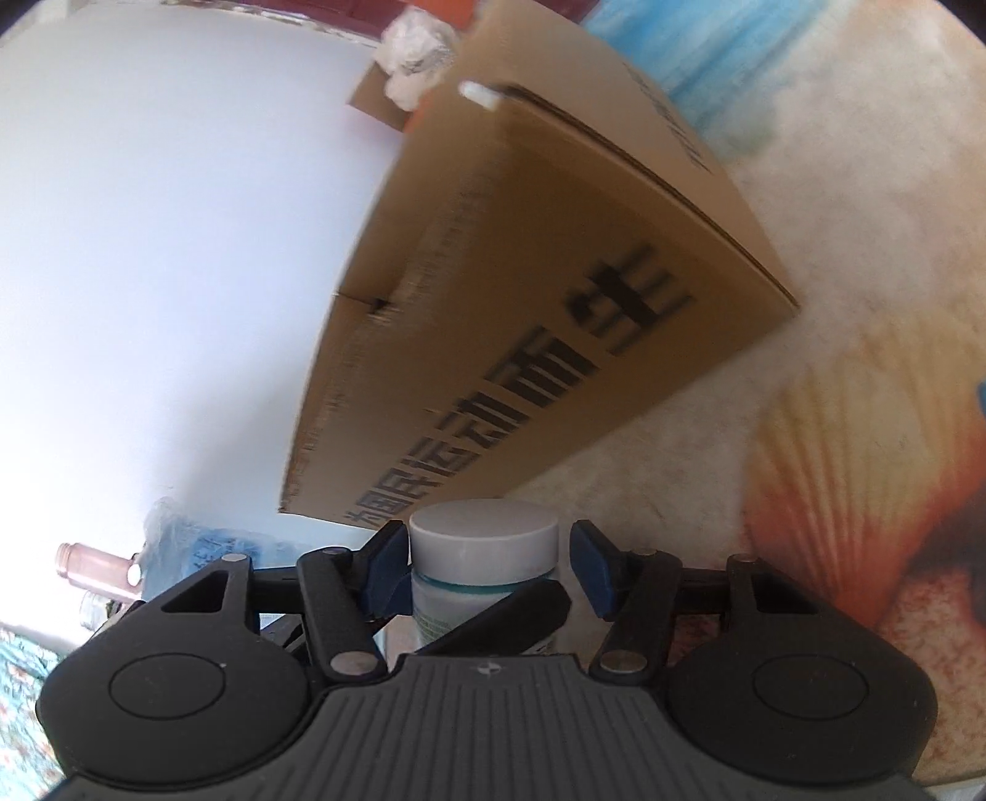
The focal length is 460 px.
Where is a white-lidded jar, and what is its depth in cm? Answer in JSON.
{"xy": [474, 552], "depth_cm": 12.0}
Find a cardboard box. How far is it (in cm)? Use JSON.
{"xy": [556, 260], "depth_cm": 10.3}
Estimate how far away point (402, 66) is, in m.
1.04
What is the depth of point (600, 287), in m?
0.11
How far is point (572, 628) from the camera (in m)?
0.17
